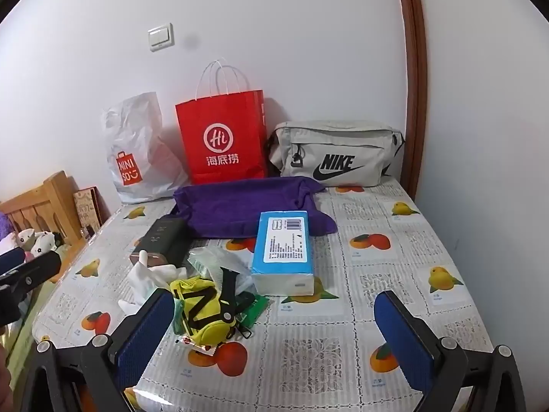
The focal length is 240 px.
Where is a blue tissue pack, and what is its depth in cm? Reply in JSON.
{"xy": [281, 269], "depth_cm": 33.4}
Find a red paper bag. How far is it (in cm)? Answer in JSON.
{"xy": [222, 128], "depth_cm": 59.4}
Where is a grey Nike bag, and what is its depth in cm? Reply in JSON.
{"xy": [342, 152], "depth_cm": 59.6}
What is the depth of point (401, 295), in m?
0.329
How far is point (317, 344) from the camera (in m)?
0.285
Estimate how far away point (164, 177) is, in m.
0.630
